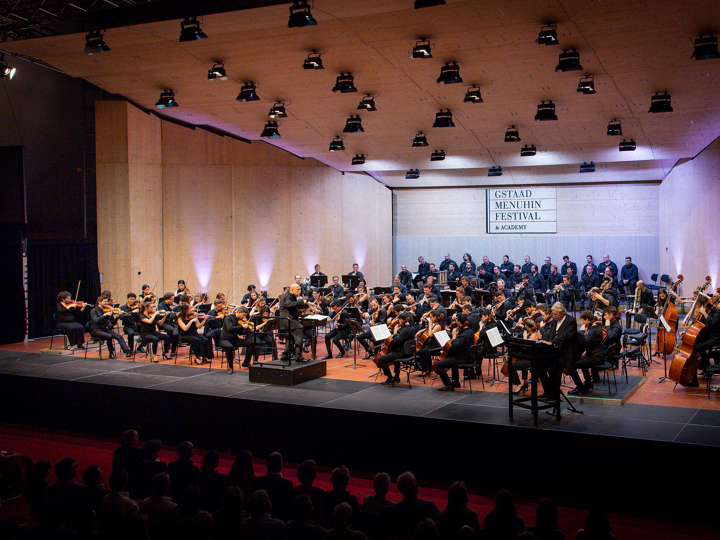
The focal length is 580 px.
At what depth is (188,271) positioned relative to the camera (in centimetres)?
1709

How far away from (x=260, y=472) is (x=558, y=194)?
16.3 meters

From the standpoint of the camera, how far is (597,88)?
35.5ft

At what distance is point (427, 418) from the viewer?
684 centimetres

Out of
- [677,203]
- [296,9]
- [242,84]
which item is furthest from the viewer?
[677,203]

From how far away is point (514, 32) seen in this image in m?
8.93

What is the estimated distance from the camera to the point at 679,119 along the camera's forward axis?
40.8 ft

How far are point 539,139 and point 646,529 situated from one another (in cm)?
1096

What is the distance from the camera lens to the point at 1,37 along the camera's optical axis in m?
12.5

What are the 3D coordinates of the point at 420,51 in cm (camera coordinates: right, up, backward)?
(93, 336, -898)

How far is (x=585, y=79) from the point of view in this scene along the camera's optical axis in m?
10.3

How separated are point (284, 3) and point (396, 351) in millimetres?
5632

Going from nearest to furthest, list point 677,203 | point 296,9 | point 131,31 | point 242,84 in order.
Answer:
point 296,9 → point 131,31 → point 242,84 → point 677,203

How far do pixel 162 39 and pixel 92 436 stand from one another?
21.8 ft

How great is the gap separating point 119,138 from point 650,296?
13.5 metres

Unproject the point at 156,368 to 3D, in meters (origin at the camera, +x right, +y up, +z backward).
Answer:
(-3.68, -1.78, -10.67)

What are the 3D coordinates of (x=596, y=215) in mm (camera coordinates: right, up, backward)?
(8198, 1893, -19994)

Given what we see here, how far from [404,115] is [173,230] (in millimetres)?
7721

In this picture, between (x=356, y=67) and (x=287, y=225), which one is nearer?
(x=356, y=67)

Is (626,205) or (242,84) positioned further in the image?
(626,205)

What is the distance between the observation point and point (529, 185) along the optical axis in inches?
814

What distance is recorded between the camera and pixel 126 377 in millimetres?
9667

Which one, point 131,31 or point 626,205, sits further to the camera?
point 626,205
